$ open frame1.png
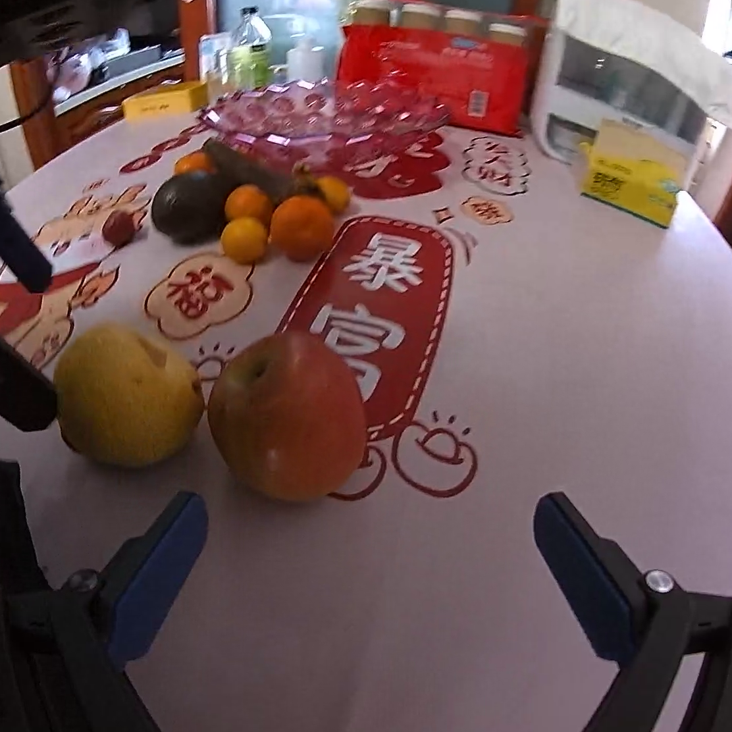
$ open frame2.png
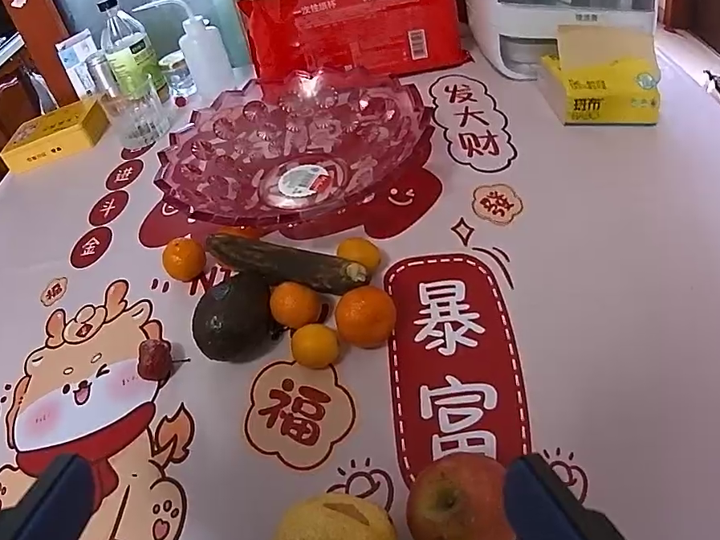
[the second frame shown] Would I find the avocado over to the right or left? left
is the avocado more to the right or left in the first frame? left
